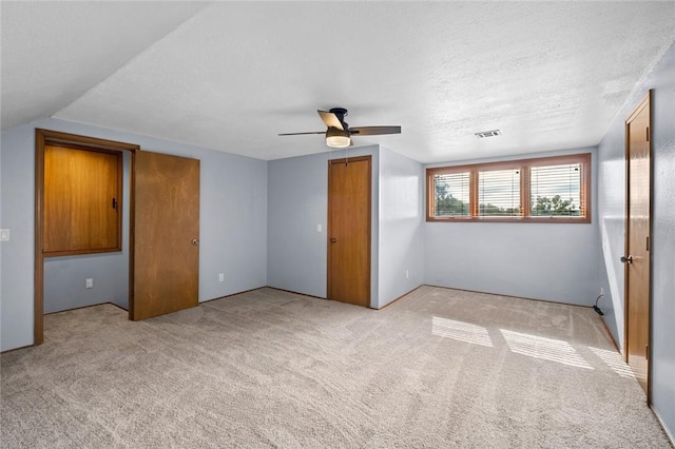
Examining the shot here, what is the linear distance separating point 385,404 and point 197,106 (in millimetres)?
2947

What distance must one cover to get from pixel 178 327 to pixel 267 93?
282 centimetres

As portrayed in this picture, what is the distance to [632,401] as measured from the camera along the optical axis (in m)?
2.24

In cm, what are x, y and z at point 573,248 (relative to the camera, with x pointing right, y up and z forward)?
(344, -35, 466)

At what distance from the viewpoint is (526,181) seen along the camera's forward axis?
502 cm

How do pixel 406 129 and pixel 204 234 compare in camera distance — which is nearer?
pixel 406 129

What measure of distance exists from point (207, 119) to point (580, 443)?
394 cm

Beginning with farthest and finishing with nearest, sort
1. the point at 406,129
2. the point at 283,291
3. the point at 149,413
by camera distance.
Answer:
the point at 283,291, the point at 406,129, the point at 149,413

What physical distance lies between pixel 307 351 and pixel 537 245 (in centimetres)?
395

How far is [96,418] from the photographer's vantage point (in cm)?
204

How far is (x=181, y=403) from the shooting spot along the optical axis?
2.22 meters

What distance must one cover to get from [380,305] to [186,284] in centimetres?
273

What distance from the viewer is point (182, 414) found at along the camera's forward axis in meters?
2.09

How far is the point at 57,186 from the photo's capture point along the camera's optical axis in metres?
4.36

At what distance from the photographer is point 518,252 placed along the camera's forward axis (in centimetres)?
508

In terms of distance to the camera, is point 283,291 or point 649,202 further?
point 283,291

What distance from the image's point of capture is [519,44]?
185 cm

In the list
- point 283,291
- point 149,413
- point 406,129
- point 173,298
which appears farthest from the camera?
point 283,291

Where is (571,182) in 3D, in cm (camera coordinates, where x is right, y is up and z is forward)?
(345, 61, 472)

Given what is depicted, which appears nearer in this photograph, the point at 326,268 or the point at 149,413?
the point at 149,413

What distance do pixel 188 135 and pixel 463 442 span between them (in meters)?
4.17

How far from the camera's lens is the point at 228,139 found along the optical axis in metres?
4.24

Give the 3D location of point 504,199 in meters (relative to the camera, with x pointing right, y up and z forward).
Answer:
(2.74, 0.41, 5.24)
